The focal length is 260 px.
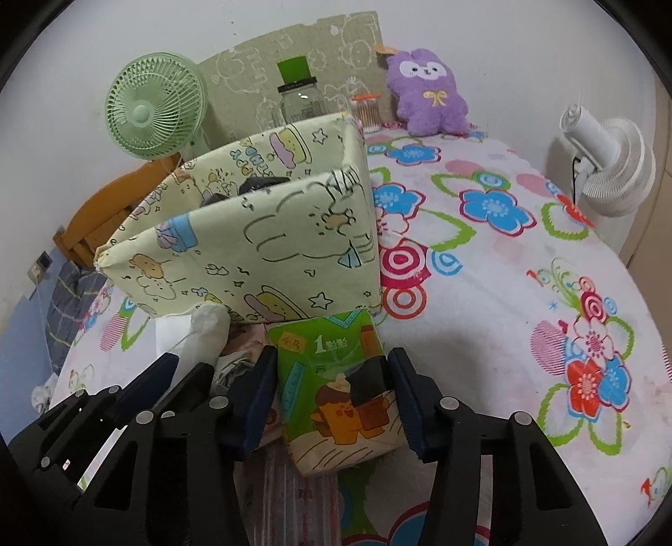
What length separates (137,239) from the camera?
0.12m

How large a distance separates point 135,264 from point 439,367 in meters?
0.19

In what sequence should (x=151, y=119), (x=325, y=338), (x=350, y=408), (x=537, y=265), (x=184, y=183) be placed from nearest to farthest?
(x=350, y=408)
(x=325, y=338)
(x=537, y=265)
(x=184, y=183)
(x=151, y=119)

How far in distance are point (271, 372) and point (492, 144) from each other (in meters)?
0.45

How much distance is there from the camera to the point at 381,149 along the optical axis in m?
0.36

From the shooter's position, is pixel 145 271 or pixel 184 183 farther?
pixel 184 183

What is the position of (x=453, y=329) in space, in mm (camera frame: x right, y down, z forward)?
(73, 26, 144)

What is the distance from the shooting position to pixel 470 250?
7.17 inches

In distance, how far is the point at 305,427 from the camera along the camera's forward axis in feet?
0.31

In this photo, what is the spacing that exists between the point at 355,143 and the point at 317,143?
0.341ft

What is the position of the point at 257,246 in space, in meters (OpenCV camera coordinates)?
(-0.037, -0.020, 0.119)

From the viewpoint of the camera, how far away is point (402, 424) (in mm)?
86

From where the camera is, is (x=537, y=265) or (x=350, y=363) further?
(x=537, y=265)

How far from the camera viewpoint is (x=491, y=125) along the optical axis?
0.45 m

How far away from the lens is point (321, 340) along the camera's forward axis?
4.68 inches

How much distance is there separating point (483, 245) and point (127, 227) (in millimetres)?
294

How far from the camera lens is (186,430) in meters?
0.06

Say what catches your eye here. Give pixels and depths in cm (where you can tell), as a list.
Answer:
- purple plush [429,93]: 33.3 cm
- green tissue pack [336,378]: 10.8 cm
- white fan [609,168]
- white pouch [206,332]: 14.2 cm
